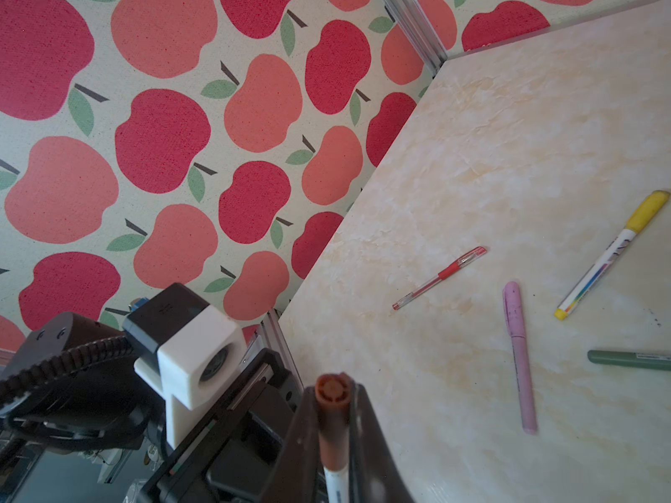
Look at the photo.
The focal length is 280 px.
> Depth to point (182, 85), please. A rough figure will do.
It's 20 inches away.
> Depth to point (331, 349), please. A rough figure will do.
It's 20 inches away.
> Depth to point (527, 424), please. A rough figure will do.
It's 10 inches away.
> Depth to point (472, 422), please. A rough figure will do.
It's 12 inches away.
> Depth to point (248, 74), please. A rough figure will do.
It's 22 inches away.
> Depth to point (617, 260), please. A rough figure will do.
It's 11 inches away.
